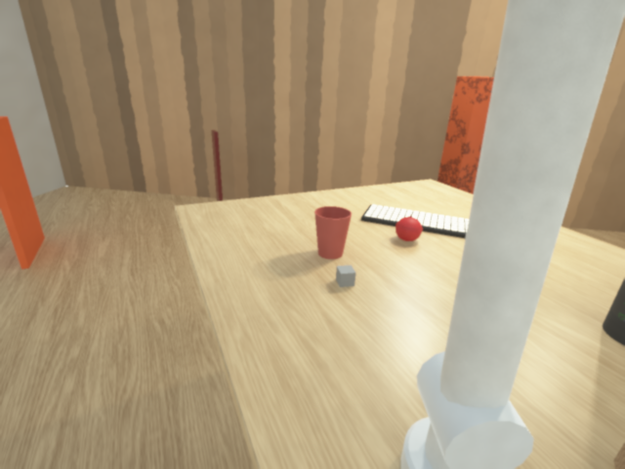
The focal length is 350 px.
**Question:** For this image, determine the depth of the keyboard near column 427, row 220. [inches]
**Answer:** 40.5 inches

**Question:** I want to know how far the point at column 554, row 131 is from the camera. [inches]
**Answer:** 7.8 inches

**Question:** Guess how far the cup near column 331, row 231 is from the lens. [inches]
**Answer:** 30.5 inches

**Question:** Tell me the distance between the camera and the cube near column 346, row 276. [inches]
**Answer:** 27.5 inches

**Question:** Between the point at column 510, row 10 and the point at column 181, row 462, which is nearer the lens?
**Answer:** the point at column 510, row 10

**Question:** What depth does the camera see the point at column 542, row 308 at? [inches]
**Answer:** 26.3 inches

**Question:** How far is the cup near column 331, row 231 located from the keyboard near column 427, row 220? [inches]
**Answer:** 15.4 inches

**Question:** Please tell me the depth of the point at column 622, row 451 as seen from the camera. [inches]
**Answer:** 15.1 inches

